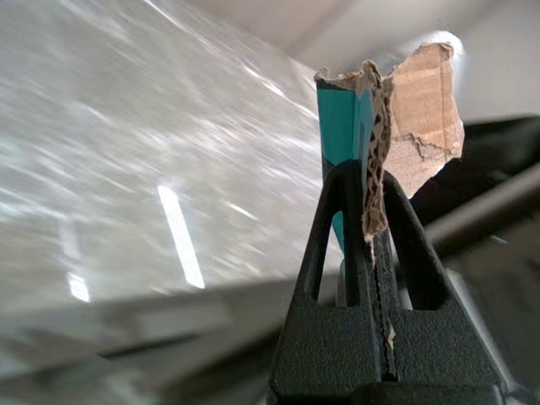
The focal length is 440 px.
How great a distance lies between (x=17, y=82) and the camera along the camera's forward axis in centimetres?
42.9

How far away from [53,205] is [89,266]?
6.0cm

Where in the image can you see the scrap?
(422, 106)

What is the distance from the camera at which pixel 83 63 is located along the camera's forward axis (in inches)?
19.72

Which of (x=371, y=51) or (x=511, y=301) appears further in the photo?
(x=371, y=51)

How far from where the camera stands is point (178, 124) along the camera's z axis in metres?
0.560

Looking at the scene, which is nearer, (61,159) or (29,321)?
(29,321)

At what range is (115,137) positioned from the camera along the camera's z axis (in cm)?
47.7

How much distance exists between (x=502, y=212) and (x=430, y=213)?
6.97 inches

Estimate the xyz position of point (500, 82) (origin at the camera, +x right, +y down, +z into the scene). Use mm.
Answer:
(554, -291, 984)

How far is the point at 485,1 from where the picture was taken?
985 millimetres

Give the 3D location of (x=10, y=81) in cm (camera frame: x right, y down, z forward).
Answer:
(-23.5, -11.1, 42.4)

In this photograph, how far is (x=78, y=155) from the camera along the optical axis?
433mm

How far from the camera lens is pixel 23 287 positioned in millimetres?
339

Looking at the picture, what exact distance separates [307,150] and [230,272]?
340 mm

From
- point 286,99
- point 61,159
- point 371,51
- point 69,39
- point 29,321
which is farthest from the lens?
point 371,51

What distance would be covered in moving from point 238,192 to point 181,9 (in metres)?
0.343

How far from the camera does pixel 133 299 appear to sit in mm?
393
